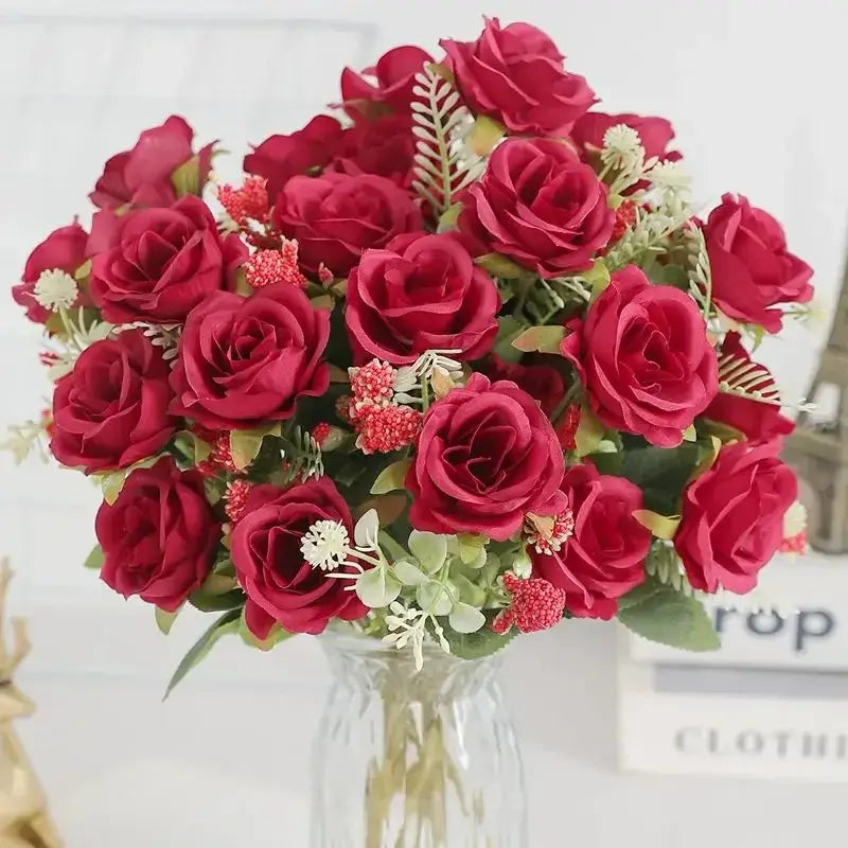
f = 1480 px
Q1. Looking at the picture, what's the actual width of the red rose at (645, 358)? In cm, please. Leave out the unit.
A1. 6.7

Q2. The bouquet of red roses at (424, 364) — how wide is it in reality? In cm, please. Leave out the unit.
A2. 28.8

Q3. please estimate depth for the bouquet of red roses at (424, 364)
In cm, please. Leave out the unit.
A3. 55.4

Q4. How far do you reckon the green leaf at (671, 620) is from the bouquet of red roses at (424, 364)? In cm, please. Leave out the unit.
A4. 18.0

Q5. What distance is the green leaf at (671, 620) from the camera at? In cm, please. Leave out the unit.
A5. 64.8

